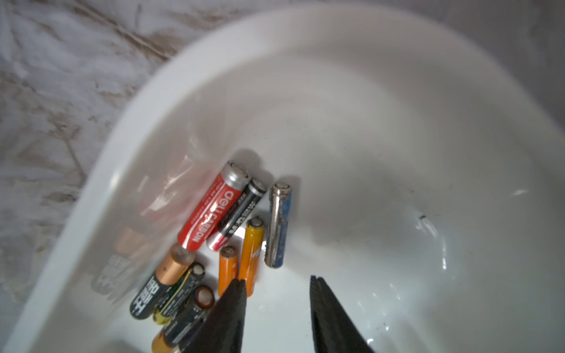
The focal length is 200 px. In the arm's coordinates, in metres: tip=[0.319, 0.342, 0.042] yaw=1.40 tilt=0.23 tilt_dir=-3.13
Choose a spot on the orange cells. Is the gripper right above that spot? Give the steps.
Orange cells: at (252, 253)
Where the gripper would land: (280, 265)
Error right in the image ≈ -0.016 m
Error up in the image ≈ 0.006 m
Image right, in the arm's axes = (cos(yaw), sin(yaw)) = (cos(1.40), sin(1.40)) = (0.170, 0.985)
Image up, in the arm's axes = (-sin(yaw), cos(yaw)) = (-0.985, 0.170)
Move = error right × image right + error up × image up = -0.016 × (0.170, 0.985) + 0.006 × (-0.985, 0.170) = (-0.009, -0.015) m
New position = tip + move = (0.319, 0.342) + (-0.009, -0.015) = (0.310, 0.327) m
Length of the move = √((-0.009)² + (-0.015)²) = 0.017 m
Lined up (within 0.02 m)? 0.017 < 0.02, so yes
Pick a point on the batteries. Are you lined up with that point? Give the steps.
Batteries: at (229, 255)
Where the gripper would land: (280, 265)
Error right in the image ≈ -0.028 m
Error up in the image ≈ 0.005 m
Image right, in the arm's axes = (cos(yaw), sin(yaw)) = (cos(1.40), sin(1.40)) = (0.170, 0.985)
Image up, in the arm's axes = (-sin(yaw), cos(yaw)) = (-0.985, 0.170)
Move = error right × image right + error up × image up = -0.028 × (0.170, 0.985) + 0.005 × (-0.985, 0.170) = (-0.010, -0.027) m
New position = tip + move = (0.319, 0.342) + (-0.010, -0.027) = (0.309, 0.315) m
Length of the move = √((-0.010)² + (-0.027)²) = 0.029 m
Lined up (within 0.02 m)? 0.029 ≥ 0.02, so no
